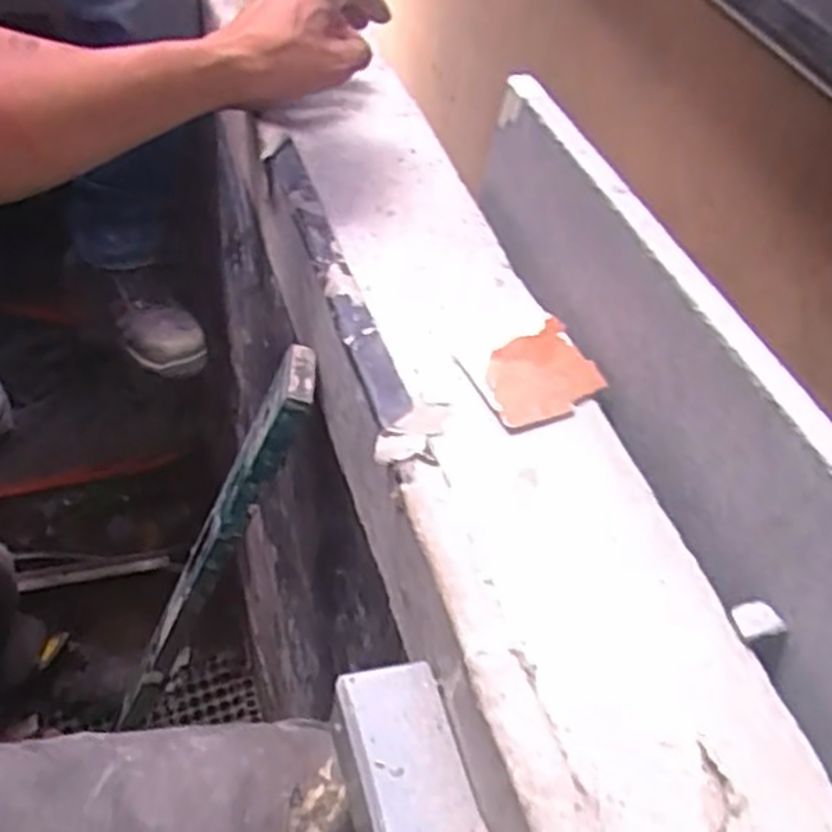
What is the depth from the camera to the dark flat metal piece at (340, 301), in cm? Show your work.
Edge pixels: (273, 148), (399, 423)
True size across the view ≈ 21.6 cm
Apparent size = √((399 - 273)² + (423 - 148)²) = 302 px
Focal length ≈ 870 px
Distance = focal length · true size / apparent size = 870 · 21.6 / 302 = 62.2 cm
